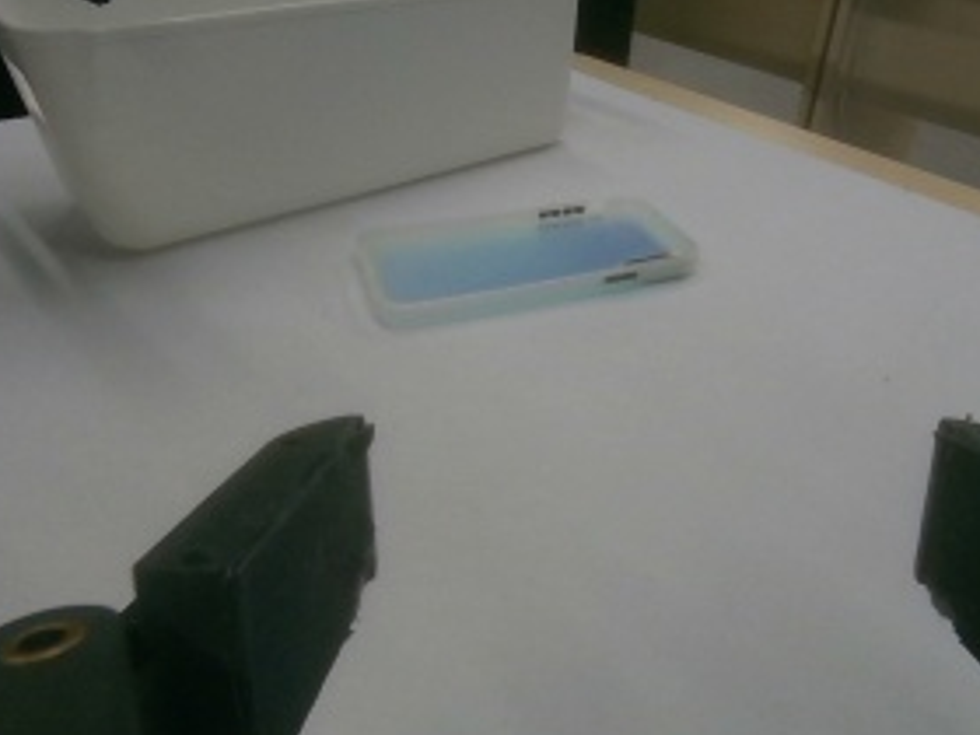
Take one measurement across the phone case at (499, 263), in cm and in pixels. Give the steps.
True span ≈ 15.3 cm
Edges: (364, 283), (683, 237)
Apparent span = √((683 - 364)² + (283 - 237)²) = 322 px
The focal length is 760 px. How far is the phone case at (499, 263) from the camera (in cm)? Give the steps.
Distance = focal length · true span / apparent span = 760 · 15.3 / 322 = 36.1 cm
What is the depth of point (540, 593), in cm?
21.1
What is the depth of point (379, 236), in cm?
36.0
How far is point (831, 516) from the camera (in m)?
0.24
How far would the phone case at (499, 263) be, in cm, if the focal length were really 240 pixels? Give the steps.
Distance = focal length · true span / apparent span = 240 · 15.3 / 322 = 11.4 cm
